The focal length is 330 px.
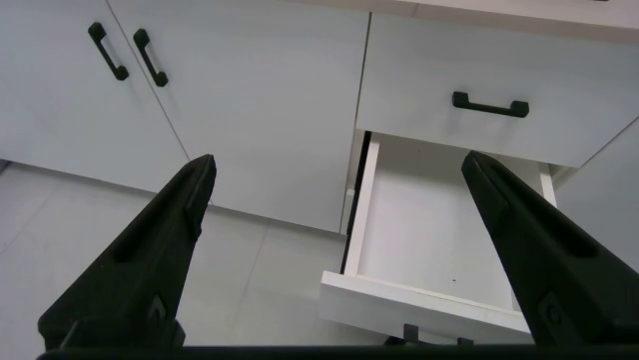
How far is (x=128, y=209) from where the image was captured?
1.07m

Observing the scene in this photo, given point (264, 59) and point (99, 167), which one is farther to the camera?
point (99, 167)

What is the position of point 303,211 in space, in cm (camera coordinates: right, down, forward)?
(-4.0, 7.3, 87.2)

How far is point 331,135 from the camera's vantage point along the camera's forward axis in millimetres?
613

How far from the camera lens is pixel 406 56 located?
0.45 metres

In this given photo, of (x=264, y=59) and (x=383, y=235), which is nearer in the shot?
(x=264, y=59)

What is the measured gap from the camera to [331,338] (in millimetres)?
876

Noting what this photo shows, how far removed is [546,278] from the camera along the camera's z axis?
8.5cm

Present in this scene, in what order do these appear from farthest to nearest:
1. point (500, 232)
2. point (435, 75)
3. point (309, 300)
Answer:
point (309, 300) → point (435, 75) → point (500, 232)

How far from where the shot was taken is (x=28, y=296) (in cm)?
92.0

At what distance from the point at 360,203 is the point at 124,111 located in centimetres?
54.5

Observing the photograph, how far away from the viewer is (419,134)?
0.56m

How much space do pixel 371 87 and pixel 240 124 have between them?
0.912 feet

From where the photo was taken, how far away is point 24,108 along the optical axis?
78.9 centimetres

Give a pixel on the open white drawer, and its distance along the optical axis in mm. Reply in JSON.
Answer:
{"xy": [438, 250], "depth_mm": 646}

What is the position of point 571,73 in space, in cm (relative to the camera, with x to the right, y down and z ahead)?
(32.6, -14.1, 41.9)

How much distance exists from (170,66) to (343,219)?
52.5 centimetres

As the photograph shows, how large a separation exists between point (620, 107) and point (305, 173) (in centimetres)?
53.2
